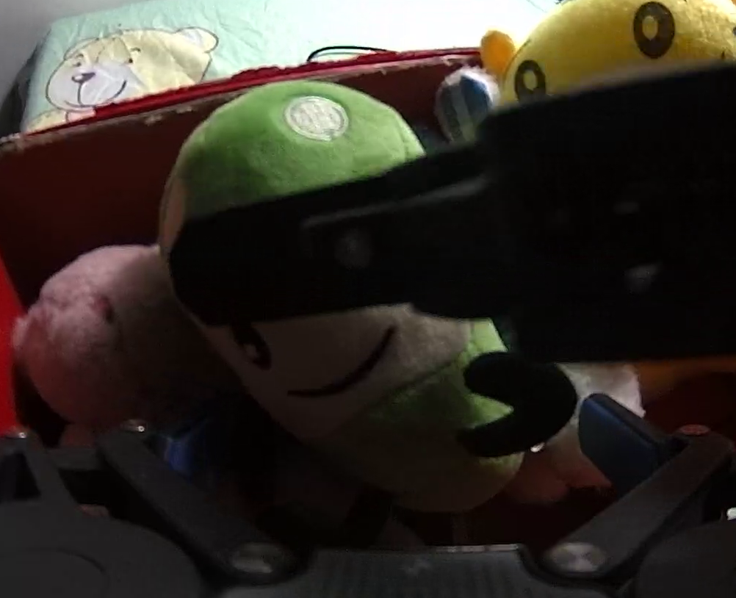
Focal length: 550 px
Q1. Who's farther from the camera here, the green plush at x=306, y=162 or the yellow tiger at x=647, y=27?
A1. the yellow tiger

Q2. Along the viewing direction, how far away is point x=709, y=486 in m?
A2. 0.073 meters

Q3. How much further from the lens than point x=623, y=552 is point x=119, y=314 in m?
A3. 0.084 meters

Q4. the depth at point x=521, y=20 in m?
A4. 0.550 meters

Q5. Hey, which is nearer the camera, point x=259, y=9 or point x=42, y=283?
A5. point x=42, y=283

